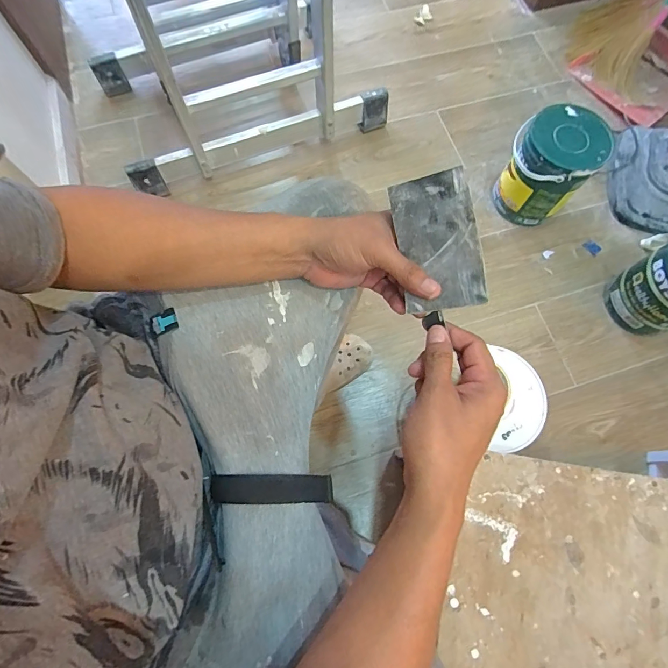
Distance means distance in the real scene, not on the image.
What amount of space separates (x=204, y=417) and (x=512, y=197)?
871mm

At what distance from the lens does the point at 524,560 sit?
452 mm

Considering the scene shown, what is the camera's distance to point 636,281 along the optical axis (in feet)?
2.671

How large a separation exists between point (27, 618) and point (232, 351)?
0.759 feet

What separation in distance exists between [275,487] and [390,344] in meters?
0.560

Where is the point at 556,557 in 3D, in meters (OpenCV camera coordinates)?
(0.263, 0.263, 0.454)

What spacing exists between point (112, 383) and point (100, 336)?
0.179 feet

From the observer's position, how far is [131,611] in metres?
0.277

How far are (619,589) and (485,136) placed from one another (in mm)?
1034

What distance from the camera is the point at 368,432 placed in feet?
2.664

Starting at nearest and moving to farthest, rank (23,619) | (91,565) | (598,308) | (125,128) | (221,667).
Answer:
(23,619) → (91,565) → (221,667) → (598,308) → (125,128)

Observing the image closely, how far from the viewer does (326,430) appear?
2.650 ft

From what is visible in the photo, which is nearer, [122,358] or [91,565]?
[91,565]

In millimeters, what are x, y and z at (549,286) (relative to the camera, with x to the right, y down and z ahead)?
(515, -112, 918)

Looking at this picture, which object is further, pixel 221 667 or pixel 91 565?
pixel 221 667

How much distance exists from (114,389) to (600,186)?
120.5 centimetres

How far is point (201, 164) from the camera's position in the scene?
92.0 centimetres

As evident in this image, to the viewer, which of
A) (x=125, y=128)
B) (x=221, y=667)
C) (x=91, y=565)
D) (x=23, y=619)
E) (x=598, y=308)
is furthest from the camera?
(x=125, y=128)

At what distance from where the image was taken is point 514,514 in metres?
0.468

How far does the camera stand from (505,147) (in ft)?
3.388

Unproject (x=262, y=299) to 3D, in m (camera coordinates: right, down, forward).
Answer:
(-0.074, -0.035, 0.397)

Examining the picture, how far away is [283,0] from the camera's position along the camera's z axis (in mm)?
884

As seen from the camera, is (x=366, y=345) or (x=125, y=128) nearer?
(x=366, y=345)
